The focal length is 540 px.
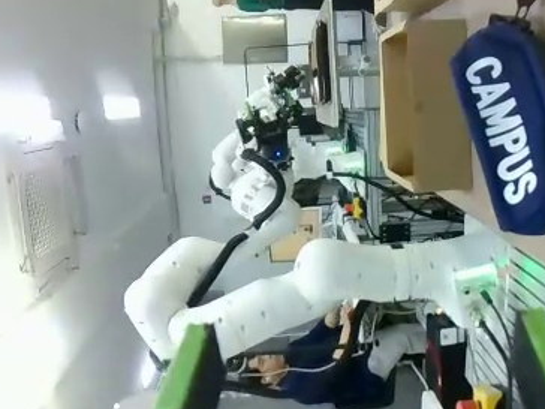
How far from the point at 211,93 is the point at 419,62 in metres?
5.69

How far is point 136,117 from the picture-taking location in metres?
5.18

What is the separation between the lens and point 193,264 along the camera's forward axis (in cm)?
112.6

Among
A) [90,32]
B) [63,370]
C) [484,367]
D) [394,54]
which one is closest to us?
[394,54]

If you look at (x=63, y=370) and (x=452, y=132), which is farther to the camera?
(x=63, y=370)

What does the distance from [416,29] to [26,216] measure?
2.77 meters

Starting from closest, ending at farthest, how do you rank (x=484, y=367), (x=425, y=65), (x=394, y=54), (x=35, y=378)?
1. (x=425, y=65)
2. (x=394, y=54)
3. (x=484, y=367)
4. (x=35, y=378)

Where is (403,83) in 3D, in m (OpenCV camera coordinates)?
(0.218, -0.204, 0.866)

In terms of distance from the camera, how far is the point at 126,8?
484.9 centimetres

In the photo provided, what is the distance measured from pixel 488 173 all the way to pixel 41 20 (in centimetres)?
331.6

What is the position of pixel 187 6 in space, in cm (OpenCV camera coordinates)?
(-103.2, -229.8, 597.9)

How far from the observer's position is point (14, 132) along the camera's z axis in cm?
280.0

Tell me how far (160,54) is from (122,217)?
7.753 feet

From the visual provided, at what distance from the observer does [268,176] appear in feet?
4.05

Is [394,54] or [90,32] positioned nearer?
[394,54]

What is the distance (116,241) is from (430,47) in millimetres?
4013

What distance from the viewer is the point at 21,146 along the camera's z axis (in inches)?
113.58

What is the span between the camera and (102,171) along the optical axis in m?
4.16

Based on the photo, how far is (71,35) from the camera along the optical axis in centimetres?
359.9

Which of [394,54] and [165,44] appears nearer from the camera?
[394,54]

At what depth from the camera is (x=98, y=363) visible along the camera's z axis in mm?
3649

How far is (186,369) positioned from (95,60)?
4349 millimetres

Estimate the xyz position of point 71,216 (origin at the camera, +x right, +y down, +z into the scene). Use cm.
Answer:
(-138.3, 8.8, 351.7)
